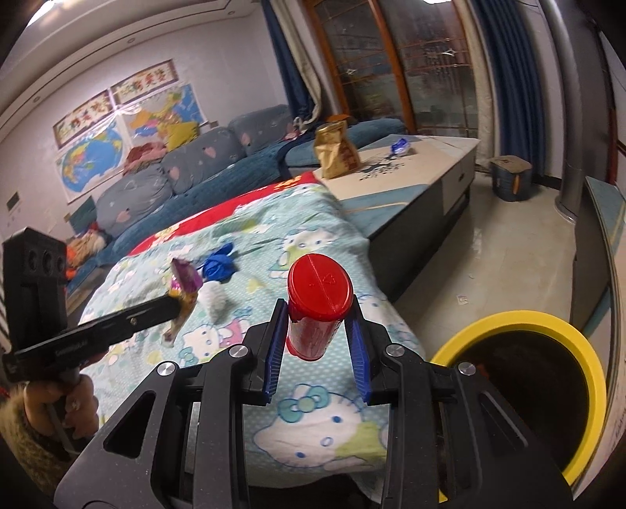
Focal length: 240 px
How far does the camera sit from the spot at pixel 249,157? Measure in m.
2.47 meters
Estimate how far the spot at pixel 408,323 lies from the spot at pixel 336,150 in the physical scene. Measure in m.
0.78 meters
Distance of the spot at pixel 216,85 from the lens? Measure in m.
2.49 meters
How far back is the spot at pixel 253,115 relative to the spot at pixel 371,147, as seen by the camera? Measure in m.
1.29 meters
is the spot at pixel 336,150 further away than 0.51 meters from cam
Yes
